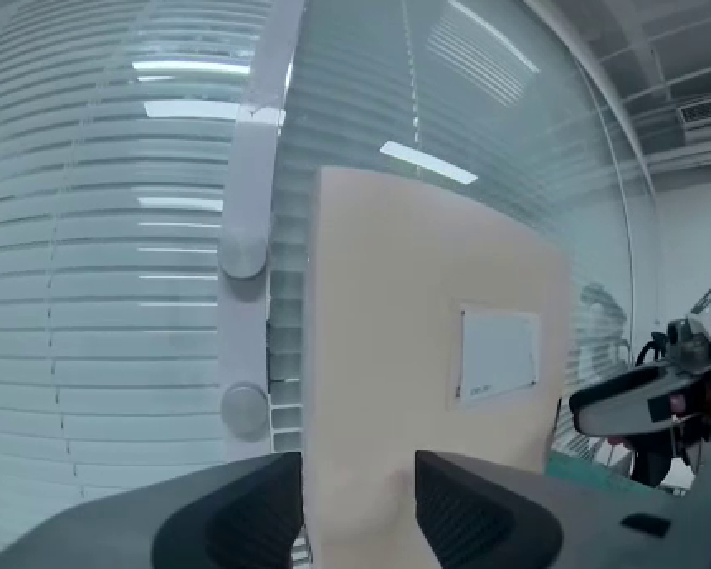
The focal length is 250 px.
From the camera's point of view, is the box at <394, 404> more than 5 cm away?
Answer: Yes.
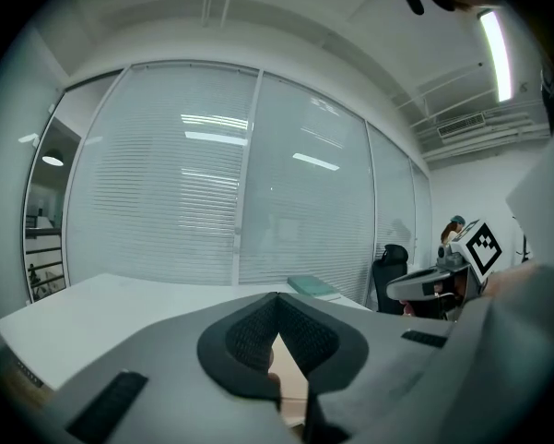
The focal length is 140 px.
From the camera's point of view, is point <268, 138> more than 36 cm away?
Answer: Yes.
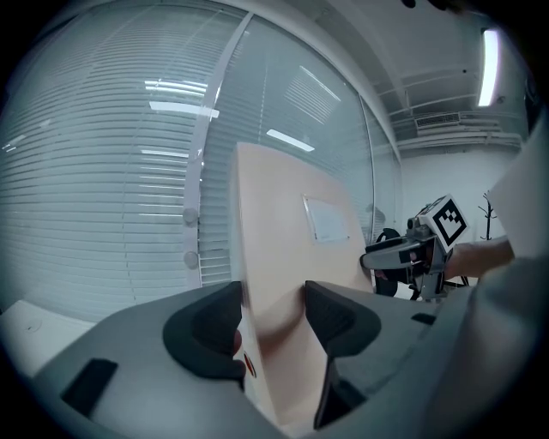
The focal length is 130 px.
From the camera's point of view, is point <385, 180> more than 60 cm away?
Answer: Yes.
